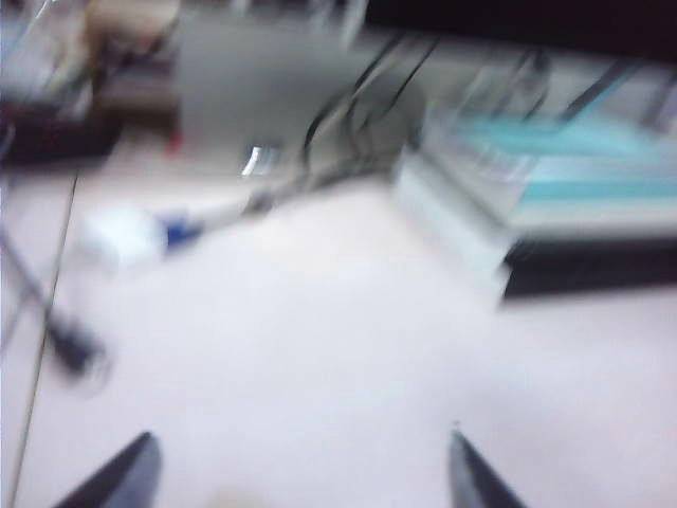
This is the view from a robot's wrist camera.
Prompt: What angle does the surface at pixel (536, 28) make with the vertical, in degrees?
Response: 0

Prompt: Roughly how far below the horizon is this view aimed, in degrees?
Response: 32

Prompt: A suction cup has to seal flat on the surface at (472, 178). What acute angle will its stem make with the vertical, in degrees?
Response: 81

